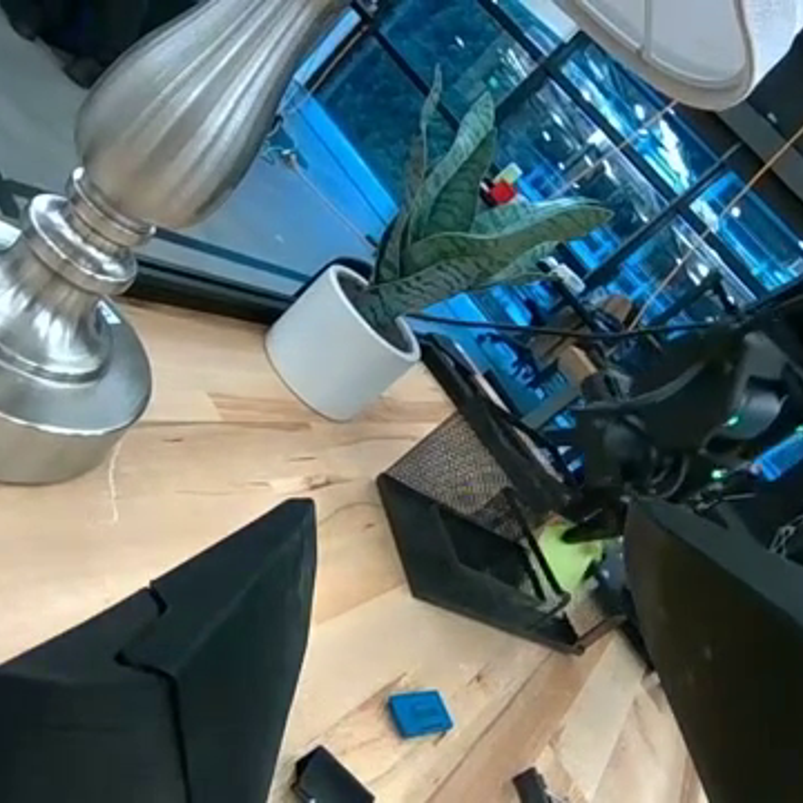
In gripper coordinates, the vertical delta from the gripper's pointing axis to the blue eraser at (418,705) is 21.9 centimetres down.
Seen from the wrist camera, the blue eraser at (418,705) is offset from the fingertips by 0.7 centimetres left.
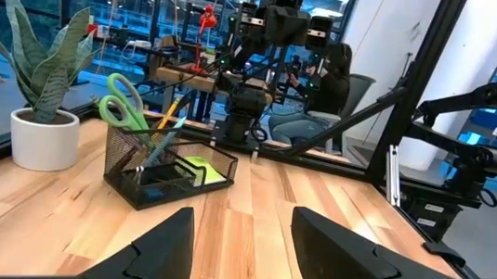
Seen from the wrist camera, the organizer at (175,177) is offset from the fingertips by 8.3 centimetres left.
